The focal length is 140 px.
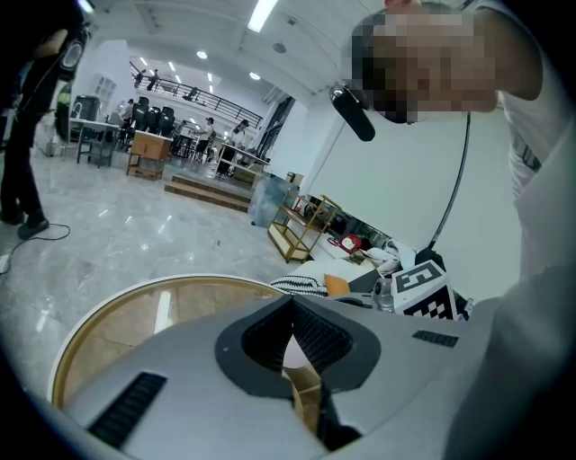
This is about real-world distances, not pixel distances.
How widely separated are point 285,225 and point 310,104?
2759mm

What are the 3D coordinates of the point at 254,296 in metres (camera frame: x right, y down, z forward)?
(-0.100, 0.193, 0.354)

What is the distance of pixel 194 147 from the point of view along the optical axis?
3682 mm

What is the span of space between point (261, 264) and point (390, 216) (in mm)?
1316

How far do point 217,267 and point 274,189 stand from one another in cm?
129.5

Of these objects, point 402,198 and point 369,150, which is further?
point 369,150

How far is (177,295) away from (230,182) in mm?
3038

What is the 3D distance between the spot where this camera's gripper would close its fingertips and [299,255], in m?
1.411

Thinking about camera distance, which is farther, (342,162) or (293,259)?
(342,162)

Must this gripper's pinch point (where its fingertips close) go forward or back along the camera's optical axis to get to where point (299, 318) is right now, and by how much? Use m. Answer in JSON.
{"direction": "back", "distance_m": 0.029}

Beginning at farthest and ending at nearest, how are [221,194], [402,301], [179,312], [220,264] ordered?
[221,194]
[220,264]
[179,312]
[402,301]

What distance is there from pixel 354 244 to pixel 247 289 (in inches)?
48.80

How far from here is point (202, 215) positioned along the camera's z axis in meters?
1.514

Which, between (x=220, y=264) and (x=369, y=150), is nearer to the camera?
(x=220, y=264)

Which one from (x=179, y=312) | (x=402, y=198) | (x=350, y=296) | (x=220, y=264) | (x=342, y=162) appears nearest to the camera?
(x=350, y=296)

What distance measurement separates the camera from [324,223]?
5.357 ft

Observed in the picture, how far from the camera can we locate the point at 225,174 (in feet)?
10.527

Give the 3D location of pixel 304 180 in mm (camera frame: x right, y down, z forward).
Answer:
(230, -753, 2028)

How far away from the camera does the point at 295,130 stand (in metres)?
2.680

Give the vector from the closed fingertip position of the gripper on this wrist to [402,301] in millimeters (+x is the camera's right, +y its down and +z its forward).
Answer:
(118, 28, 5)

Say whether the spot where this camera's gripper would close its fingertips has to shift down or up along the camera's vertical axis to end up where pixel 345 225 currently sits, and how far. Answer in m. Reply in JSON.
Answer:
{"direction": "up", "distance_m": 0.091}

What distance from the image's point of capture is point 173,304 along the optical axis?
0.234 m

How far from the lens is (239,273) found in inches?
38.01

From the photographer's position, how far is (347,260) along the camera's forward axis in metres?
1.167

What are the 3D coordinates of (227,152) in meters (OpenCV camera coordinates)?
(-1.365, -1.674, 2.593)

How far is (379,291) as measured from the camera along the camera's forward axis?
151 millimetres

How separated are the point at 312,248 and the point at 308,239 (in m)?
0.130
